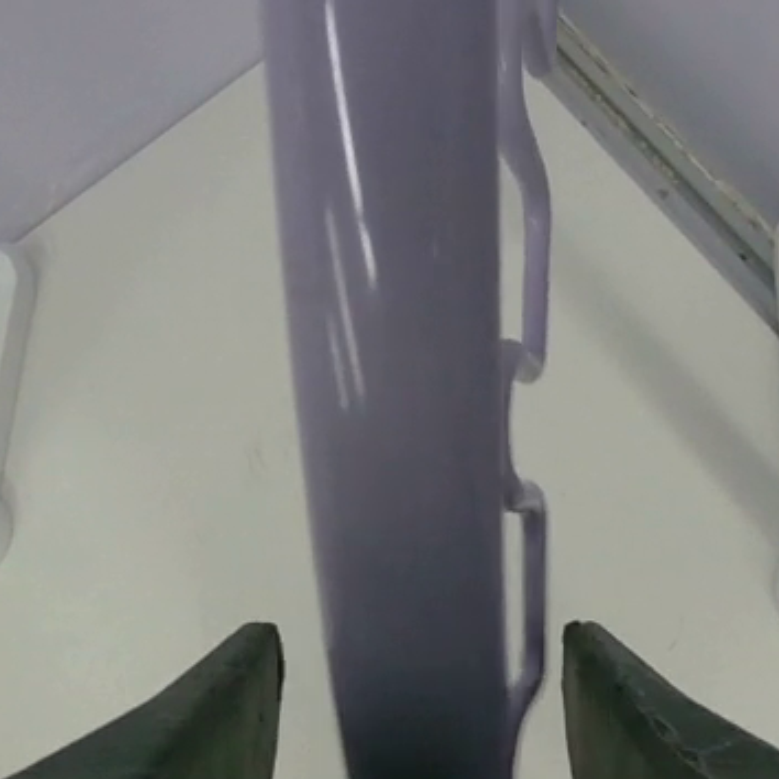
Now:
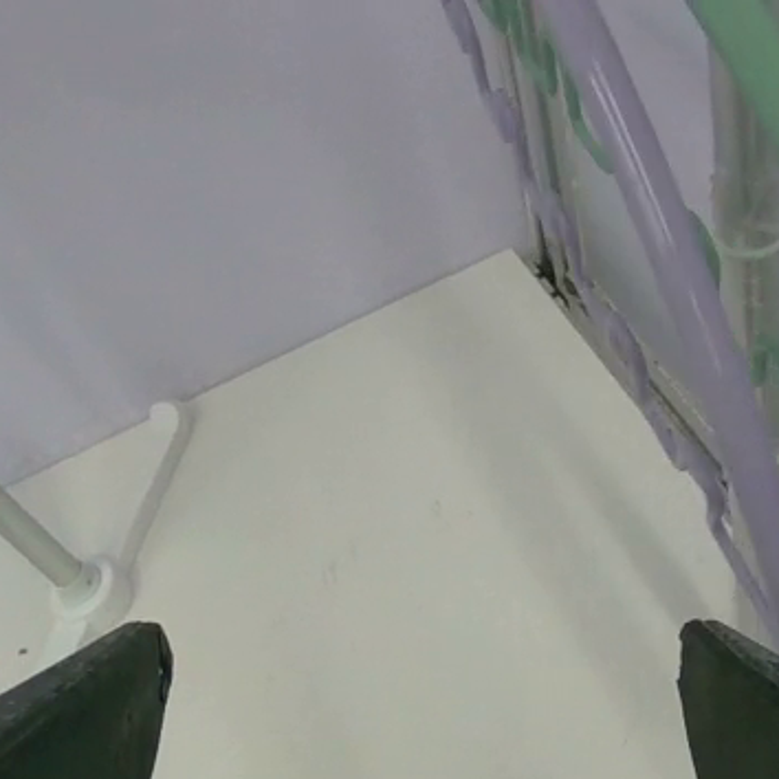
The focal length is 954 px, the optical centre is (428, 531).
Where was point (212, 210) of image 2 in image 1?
out of view
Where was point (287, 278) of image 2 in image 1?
[115, 46]
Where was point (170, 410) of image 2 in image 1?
[1, 258]
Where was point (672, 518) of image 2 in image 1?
[693, 331]
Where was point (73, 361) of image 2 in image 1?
out of view
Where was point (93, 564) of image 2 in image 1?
out of view
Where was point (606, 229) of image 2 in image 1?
out of view
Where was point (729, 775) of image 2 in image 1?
on the gripper
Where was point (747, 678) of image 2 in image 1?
on the gripper
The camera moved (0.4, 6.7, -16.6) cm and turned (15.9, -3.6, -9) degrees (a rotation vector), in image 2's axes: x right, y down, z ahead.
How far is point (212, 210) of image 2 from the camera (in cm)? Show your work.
In image 1: out of view, so can't triangulate
Estimated depth ≈ 73.3 cm
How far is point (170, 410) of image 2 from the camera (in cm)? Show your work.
In image 1: (1, 258)
Lens distortion: small
With the camera's turn undone = (1, 258) rotated by (-15.9, 3.6, 9) degrees = (113, 478)
Parallax in y = 478 - 410 = 68 px
Pixels from centre = 478 - 531 = -53 px
Depth = (focal length × move down - pixels from centre × move ahead) / parallax = (954 × 6.7 - (-53) × (-16.6)) / 68 = (6391.8 - 879.8) / 68 = 5512 / 68 = 81.1 cm
